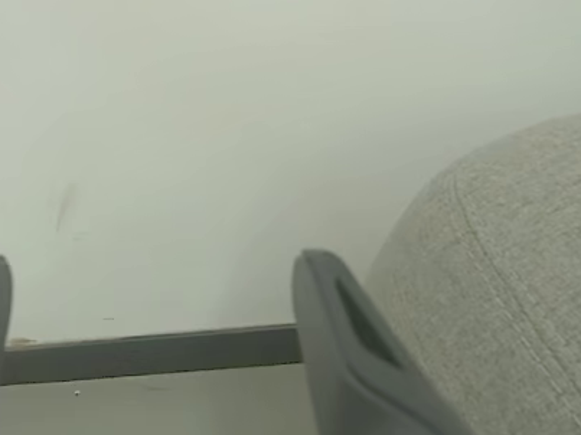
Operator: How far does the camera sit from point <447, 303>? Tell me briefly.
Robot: About 27.3 centimetres from the camera.
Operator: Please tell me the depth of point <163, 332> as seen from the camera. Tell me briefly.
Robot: The camera is 63.8 centimetres from point <163, 332>.
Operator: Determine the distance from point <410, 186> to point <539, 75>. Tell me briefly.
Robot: The distance is about 11.1 centimetres.
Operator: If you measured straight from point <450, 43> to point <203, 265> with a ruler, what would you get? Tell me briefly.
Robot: About 24.2 centimetres, straight-line.
